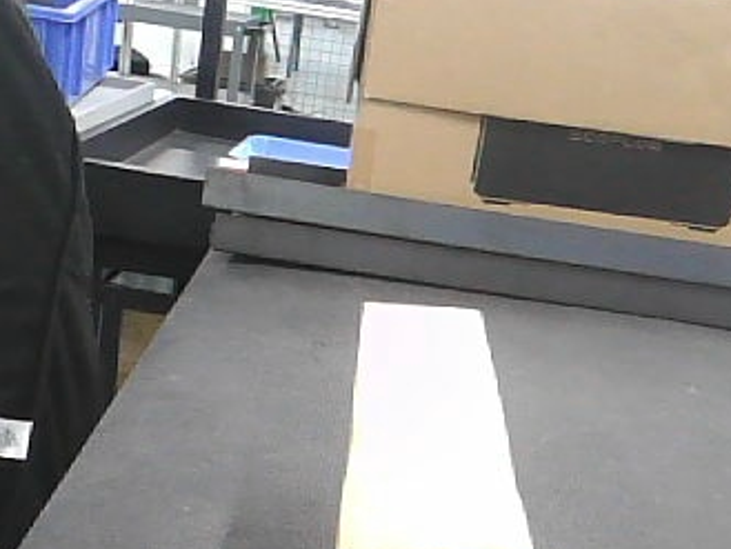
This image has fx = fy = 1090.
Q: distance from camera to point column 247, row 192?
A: 99.9 cm
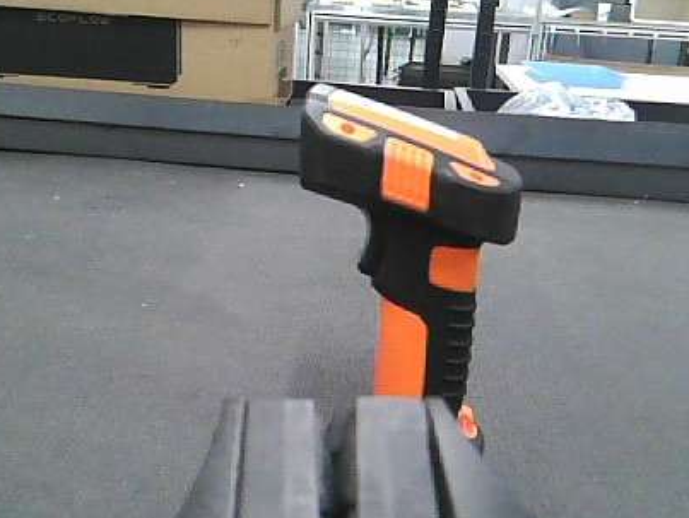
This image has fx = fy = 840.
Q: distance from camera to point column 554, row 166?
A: 96.2 cm
